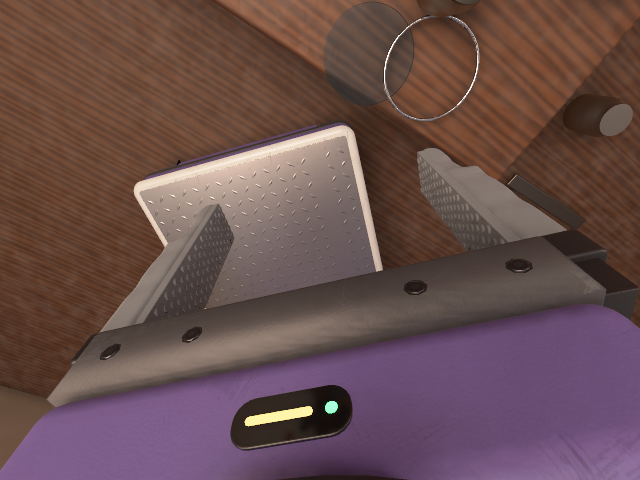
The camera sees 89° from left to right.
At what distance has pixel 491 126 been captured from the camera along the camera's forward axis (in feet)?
2.134

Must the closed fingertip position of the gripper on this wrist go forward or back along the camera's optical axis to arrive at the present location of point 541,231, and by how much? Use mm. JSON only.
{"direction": "back", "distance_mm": 95}

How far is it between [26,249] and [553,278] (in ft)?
4.475

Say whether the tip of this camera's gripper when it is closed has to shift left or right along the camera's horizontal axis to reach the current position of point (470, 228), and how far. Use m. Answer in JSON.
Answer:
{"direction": "right", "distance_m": 0.053}

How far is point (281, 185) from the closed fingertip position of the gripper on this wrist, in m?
0.567

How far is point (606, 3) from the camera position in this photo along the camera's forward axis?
1.817 feet

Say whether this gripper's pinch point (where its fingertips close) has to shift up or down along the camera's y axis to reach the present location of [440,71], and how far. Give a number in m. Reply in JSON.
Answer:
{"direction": "up", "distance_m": 0.285}

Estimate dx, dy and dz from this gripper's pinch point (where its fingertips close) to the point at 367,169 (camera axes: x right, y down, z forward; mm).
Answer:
(133, -173, 732)

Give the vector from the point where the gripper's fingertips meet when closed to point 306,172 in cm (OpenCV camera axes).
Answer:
(-3.0, -12.5, 53.8)

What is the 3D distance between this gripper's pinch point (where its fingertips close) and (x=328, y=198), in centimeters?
57.4

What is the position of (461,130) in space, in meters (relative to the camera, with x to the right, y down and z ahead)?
(0.282, -0.218, 0.653)

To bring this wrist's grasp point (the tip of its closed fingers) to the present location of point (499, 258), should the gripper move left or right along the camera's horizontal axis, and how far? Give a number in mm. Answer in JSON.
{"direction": "right", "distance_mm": 38}

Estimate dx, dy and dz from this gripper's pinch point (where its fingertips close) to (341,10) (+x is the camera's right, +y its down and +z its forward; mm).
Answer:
(36, -363, 369)

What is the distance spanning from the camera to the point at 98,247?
3.370ft

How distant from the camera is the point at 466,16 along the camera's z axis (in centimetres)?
56.0

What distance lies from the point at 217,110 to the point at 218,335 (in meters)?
0.872

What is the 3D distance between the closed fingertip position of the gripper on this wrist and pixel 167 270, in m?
0.089

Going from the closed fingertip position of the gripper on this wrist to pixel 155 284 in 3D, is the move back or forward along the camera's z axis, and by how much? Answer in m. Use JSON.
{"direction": "back", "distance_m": 0.063}

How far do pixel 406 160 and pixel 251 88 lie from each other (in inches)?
17.59

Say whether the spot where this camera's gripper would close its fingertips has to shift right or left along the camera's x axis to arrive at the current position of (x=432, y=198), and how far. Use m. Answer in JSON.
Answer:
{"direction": "right", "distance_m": 0.056}
